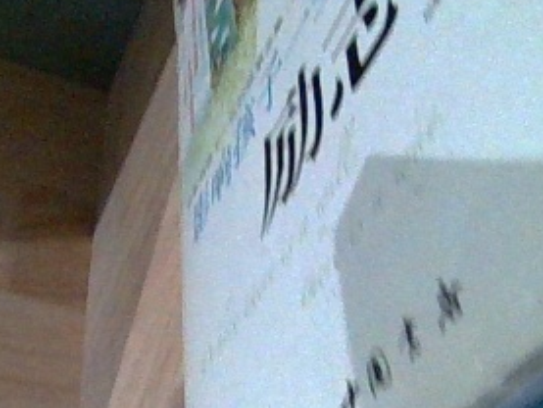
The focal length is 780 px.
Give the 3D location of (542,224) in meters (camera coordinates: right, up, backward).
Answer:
(0.023, -0.002, -0.073)

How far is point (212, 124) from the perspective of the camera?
17.7cm

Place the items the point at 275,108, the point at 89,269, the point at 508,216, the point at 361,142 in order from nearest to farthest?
1. the point at 508,216
2. the point at 361,142
3. the point at 275,108
4. the point at 89,269

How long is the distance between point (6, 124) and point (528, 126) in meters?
0.363

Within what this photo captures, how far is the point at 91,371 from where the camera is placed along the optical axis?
0.289 meters

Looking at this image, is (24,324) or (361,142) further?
(24,324)

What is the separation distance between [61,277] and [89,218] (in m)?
0.046

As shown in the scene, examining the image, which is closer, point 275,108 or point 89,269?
point 275,108

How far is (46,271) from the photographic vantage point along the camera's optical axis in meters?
0.333

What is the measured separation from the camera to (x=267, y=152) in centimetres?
14.2

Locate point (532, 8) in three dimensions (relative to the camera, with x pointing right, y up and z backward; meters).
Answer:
(0.025, 0.019, -0.082)

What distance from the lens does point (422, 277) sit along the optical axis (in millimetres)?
87

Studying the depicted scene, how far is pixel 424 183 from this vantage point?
92 mm

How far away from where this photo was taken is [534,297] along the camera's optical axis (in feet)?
0.236

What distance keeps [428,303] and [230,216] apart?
7.0cm

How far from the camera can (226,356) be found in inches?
5.27

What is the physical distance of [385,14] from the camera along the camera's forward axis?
0.111 m

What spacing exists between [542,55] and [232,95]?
9.6cm

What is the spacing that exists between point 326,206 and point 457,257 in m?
0.033

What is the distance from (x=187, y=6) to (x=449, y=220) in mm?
164

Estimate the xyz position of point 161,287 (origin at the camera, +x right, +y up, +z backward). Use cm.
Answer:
(-3.3, -2.5, -23.4)

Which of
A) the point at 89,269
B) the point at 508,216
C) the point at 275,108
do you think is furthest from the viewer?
the point at 89,269

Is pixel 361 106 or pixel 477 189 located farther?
pixel 361 106
